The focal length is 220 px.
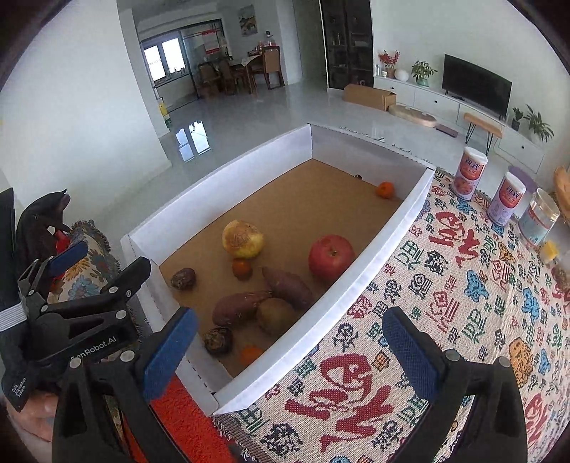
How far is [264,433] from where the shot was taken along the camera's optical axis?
0.634 feet

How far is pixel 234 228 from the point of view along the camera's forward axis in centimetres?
32.8

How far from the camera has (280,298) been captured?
271mm

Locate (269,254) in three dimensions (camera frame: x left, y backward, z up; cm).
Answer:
(3.1, -35.7, -1.5)

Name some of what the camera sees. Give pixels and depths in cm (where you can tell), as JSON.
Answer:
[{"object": "yellow fruit", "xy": [243, 238], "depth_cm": 32.2}, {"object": "white-walled box", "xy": [392, 228], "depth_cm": 24.2}, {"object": "red apple", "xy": [330, 258], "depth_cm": 27.8}, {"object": "kiwi", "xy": [276, 315], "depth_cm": 25.2}, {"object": "clear jar", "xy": [540, 219]}, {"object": "patterned woven cloth", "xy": [463, 321], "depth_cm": 23.9}]

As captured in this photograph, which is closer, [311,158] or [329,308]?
[329,308]

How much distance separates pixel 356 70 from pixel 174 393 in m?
3.399

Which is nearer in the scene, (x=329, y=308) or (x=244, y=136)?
(x=329, y=308)

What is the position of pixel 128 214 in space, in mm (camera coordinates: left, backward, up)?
(1257, -1386, 245)

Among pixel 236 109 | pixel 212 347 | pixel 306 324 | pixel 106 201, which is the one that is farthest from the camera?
pixel 236 109

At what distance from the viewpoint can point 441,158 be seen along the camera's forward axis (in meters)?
1.403

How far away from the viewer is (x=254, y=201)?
44.3 cm

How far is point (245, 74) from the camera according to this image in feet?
9.772

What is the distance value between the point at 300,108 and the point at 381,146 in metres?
2.375

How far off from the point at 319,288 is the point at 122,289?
250mm

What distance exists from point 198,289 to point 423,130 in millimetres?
2432

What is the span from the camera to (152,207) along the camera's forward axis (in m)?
1.380

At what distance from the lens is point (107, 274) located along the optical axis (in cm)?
65.7
